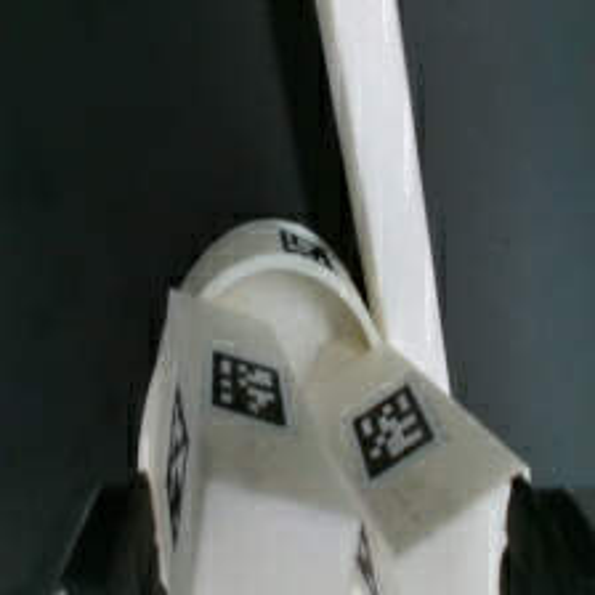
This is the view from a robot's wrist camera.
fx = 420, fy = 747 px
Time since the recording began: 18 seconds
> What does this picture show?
Several white parts with black-and-white square markers sit close together next to a long bar on a dark surface, with dark gripper fingers at the bottom corners.
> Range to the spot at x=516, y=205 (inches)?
roughly 7.5 inches
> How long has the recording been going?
18 seconds
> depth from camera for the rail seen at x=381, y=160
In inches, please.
roughly 5.8 inches
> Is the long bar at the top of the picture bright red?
No, it's white
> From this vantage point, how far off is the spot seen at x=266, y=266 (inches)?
roughly 5.9 inches
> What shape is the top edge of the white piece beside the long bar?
Curved, like an arch
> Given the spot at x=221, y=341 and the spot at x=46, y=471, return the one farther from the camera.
the spot at x=46, y=471
